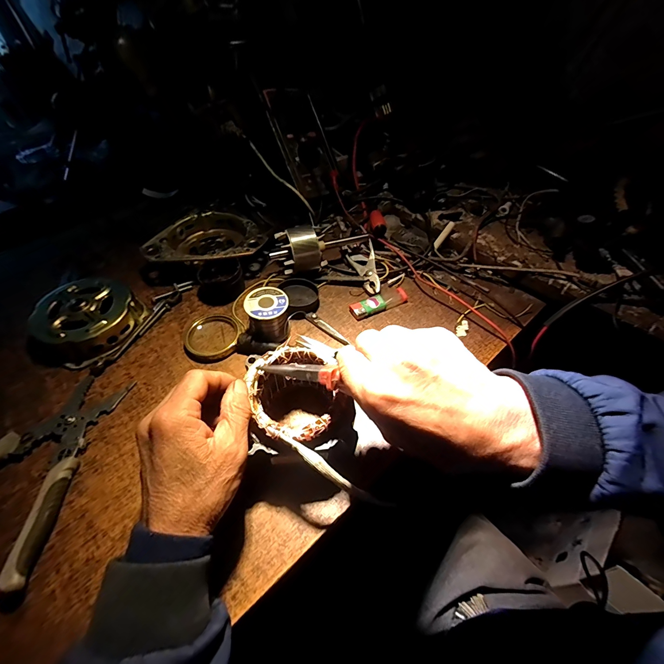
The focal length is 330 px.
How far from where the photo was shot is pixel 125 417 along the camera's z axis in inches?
13.81

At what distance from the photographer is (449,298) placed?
18.46 inches

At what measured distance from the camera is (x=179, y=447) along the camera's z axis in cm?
23.0

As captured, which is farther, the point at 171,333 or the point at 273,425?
the point at 171,333

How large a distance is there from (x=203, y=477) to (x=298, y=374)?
0.101m

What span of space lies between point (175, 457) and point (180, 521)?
4.1 cm

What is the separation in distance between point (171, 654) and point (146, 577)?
0.042 meters

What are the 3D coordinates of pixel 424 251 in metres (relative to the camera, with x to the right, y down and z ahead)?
(0.144, -0.126, 0.514)

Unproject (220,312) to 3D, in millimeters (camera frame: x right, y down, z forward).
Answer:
(-151, -27, 448)

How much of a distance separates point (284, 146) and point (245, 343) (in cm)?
35.3

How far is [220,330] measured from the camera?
0.422 meters

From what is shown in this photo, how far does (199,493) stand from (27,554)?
165 mm

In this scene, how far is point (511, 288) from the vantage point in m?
0.486

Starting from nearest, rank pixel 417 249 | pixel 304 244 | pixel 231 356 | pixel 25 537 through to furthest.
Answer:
pixel 25 537 → pixel 231 356 → pixel 304 244 → pixel 417 249

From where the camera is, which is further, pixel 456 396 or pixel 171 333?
pixel 171 333

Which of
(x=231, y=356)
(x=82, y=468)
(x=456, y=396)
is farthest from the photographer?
(x=231, y=356)

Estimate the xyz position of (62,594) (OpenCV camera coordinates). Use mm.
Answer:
(-211, 205, 259)

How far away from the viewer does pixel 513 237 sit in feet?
1.677

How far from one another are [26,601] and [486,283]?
59.6cm

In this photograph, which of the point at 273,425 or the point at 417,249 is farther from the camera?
the point at 417,249

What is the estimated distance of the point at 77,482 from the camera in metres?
0.310

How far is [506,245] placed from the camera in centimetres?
50.1

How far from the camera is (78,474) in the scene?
31.4 centimetres
